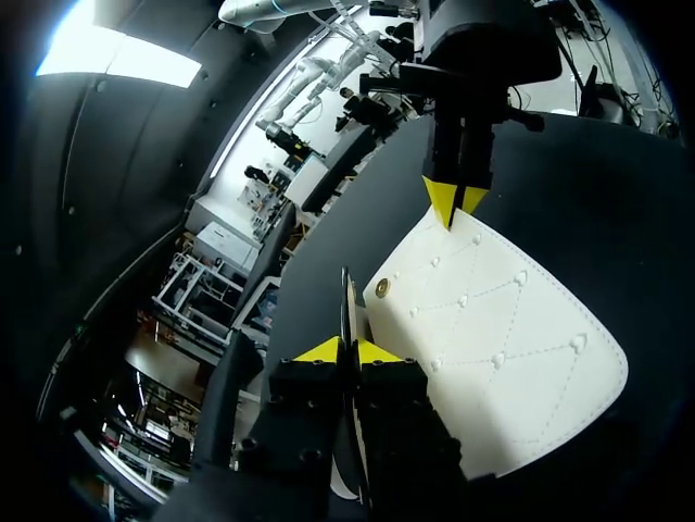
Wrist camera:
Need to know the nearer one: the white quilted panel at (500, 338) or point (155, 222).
the white quilted panel at (500, 338)
